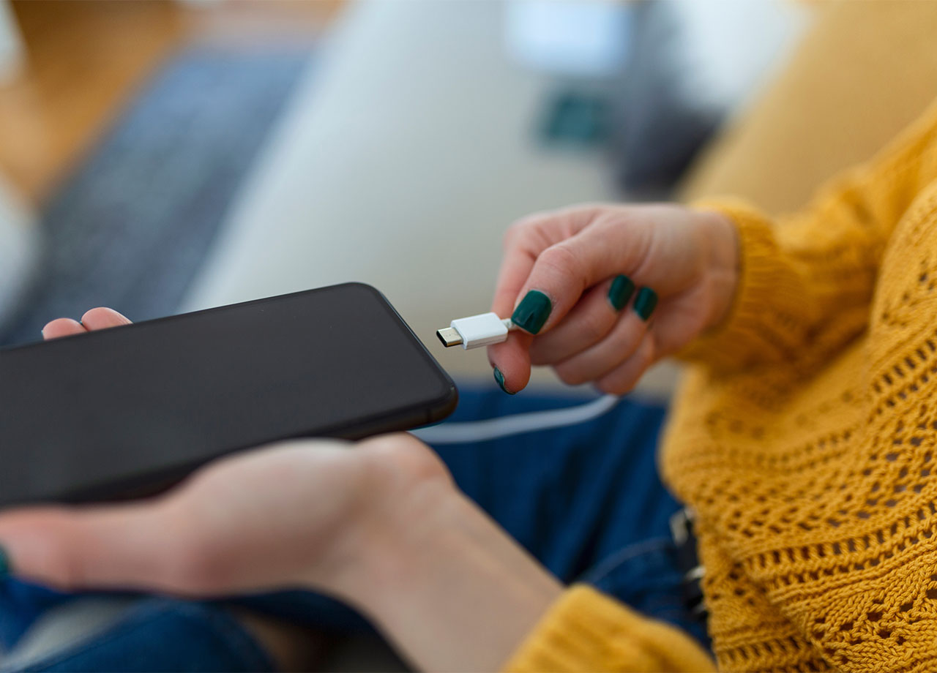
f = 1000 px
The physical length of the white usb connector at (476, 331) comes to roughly 0.036m.
